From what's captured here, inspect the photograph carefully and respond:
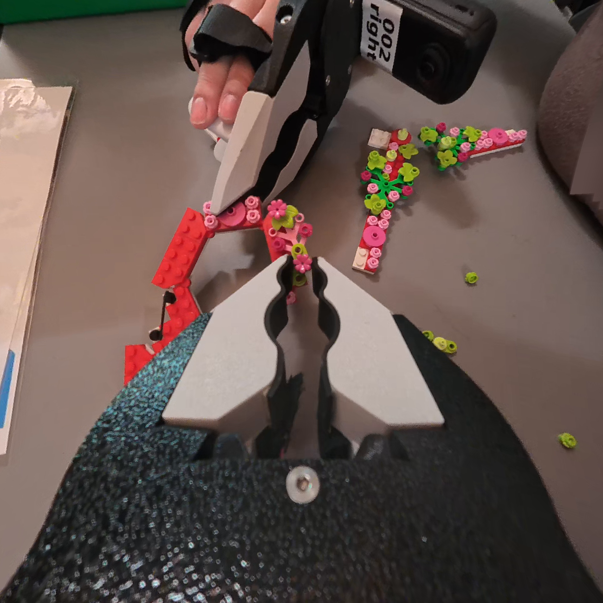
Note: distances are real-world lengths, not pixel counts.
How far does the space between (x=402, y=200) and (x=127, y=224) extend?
0.681 feet

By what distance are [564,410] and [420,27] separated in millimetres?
242

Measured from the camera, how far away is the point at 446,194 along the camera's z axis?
221 mm

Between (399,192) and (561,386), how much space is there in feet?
0.54

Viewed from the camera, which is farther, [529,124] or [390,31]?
[529,124]

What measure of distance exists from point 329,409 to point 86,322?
0.18m

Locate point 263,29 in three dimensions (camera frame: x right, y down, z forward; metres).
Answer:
(-0.021, -0.149, 0.148)

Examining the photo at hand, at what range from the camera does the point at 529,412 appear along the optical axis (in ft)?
0.58

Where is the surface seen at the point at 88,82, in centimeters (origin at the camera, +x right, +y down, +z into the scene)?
(-18.9, -19.4, 24.0)

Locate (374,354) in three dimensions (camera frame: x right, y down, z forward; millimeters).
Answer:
(21, 15, 82)

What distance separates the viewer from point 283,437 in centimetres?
16.8

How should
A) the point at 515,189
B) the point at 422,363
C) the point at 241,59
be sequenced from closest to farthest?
the point at 422,363 < the point at 241,59 < the point at 515,189

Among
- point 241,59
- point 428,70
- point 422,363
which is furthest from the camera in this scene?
point 428,70

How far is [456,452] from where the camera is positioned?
2.36 inches

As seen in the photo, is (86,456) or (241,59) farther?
(241,59)

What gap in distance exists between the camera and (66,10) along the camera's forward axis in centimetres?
25.6

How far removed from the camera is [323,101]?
18.5 centimetres

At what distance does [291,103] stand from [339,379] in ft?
0.50

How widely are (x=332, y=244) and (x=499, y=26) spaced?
1.041 feet

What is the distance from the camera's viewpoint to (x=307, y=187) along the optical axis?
218 mm

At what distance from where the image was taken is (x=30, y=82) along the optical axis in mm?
236

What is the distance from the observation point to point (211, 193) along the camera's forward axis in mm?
213

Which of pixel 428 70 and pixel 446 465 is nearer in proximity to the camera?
pixel 446 465
